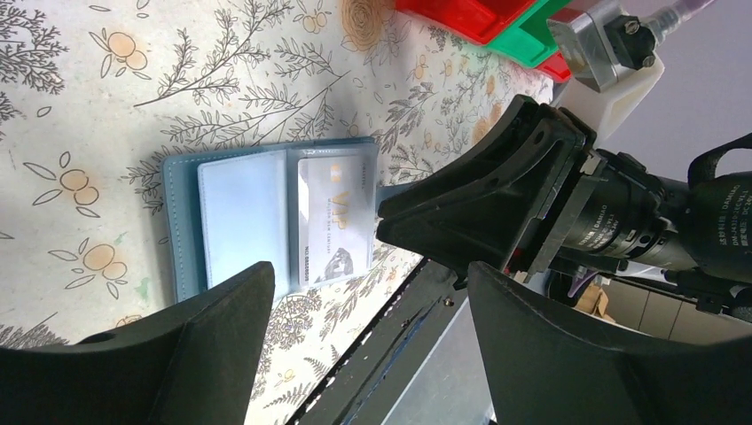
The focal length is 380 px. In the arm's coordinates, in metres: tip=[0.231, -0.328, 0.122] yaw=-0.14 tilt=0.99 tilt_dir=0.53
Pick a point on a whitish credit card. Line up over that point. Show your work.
Whitish credit card: pixel (335, 177)
Where the gripper would land: (237, 214)
Error right in the picture ~ 0.068 m
Error up in the picture ~ 0.010 m
Picture right, in the arm's axes = (cos(yaw), sin(yaw)) = (cos(-0.14), sin(-0.14)) = (0.990, -0.140)
Picture up, in the arm's axes = (-sin(yaw), cos(yaw)) = (0.140, 0.990)
Move = error right * picture right + error up * picture up = 0.068 * (0.990, -0.140) + 0.010 * (0.140, 0.990) = (0.069, 0.000) m
Goal = tip + move = (0.231, -0.328) + (0.069, 0.000) = (0.300, -0.328) m
Distance to move = sqrt(0.069**2 + 0.000**2) = 0.069 m
Lined up before the move (within 0.02 m)? 0.069 >= 0.02, so no
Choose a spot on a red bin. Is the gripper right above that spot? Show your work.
Red bin: pixel (476, 18)
Where the gripper would land: (237, 214)
Error right in the picture ~ 0.202 m
Error up in the picture ~ 0.119 m
Picture right, in the arm's axes = (cos(yaw), sin(yaw)) = (cos(-0.14), sin(-0.14)) = (0.990, -0.140)
Picture up, in the arm's axes = (-sin(yaw), cos(yaw)) = (0.140, 0.990)
Move = error right * picture right + error up * picture up = 0.202 * (0.990, -0.140) + 0.119 * (0.140, 0.990) = (0.217, 0.090) m
Goal = tip + move = (0.231, -0.328) + (0.217, 0.090) = (0.448, -0.238) m
Distance to move = sqrt(0.217**2 + 0.090**2) = 0.235 m
Lined up (within 0.02 m)? 0.235 >= 0.02, so no
